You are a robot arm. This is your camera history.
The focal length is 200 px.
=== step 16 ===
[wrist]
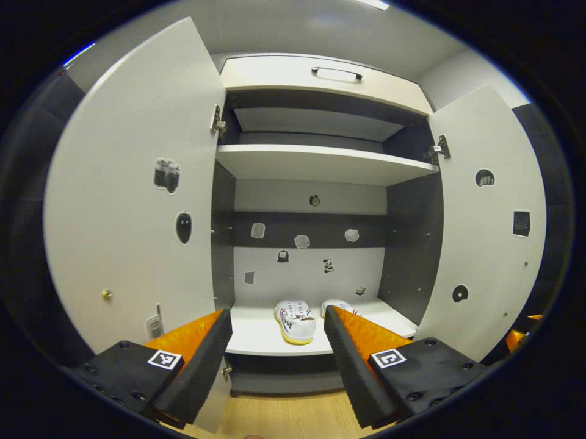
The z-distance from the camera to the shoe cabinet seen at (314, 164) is 44.4 cm.
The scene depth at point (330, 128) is 56.2 cm.
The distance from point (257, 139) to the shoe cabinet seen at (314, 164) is 26.0 cm.
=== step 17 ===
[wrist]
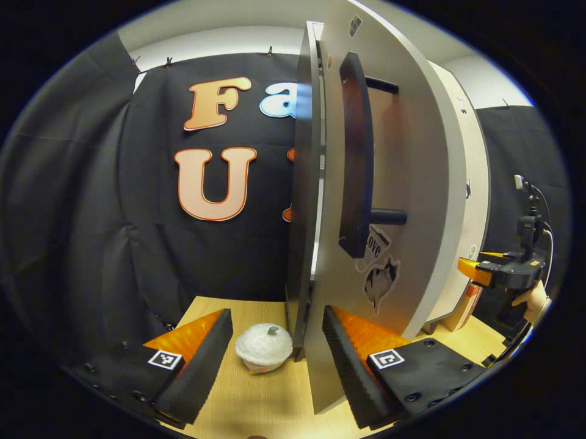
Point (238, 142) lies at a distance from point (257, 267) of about 57.5 cm.
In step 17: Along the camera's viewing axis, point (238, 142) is 67.5 cm out.
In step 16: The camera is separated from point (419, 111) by 36.6 cm.
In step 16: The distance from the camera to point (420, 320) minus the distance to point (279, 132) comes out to -22.0 cm.
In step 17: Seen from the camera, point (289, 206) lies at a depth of 73.8 cm.
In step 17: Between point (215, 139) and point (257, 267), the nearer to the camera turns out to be point (215, 139).
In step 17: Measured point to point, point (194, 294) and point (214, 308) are 21.1 cm apart.
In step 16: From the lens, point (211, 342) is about 8.5 cm away.
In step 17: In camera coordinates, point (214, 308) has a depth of 64.2 cm.
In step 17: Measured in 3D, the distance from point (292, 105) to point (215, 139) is 35.1 cm.
